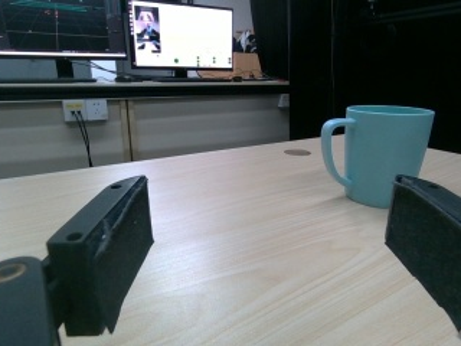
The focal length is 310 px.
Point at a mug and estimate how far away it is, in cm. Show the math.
Position in the image: (386, 129)
Edges: (322, 142), (421, 162)
Size in the image = √((421 - 322)² + (162 - 142)²) = 101 px
Physical size ≈ 10.1 cm
Distance from the camera = focal length × physical size / size in the image = 310 × 10.1 / 101 = 31.0 cm
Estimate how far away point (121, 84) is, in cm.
108.1
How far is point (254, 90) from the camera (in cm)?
137.4
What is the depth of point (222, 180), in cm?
41.9
